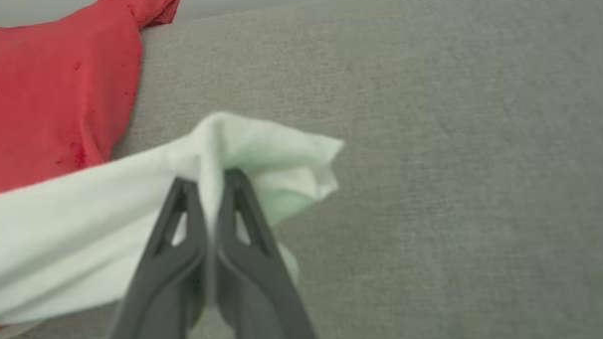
<question>does the surface at <362, 186> sit further than 10 cm away from the lens</question>
<answer>yep</answer>
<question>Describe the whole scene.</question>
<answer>A dark gripper is pinching a pale white cloth that stretches in from the left. Behind it is a plain grey surface that looks like woven fabric, with a creased red item at the upper left.</answer>
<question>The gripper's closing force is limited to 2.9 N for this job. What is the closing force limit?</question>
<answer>The closing force is limited to 2.9 N.</answer>
<question>Quick one: depth of the bunched white cloth located at <50, 258> (centimeters)? A rough figure will do. Leave out the unit.</question>
<answer>13</answer>
<question>what is the distance from camera to the surface at <563, 49> minus the distance to the surface at <87, 266>
Answer in centimeters. A rough figure will do. Leave out the unit.</question>
<answer>14</answer>
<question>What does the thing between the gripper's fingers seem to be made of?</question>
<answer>It seems to be made of soft fabric.</answer>
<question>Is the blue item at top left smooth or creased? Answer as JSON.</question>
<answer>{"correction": "The item at top left is red, not blue.", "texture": "creased"}</answer>
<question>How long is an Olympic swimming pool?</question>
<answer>An Olympic swimming pool is 50 metres long.</answer>
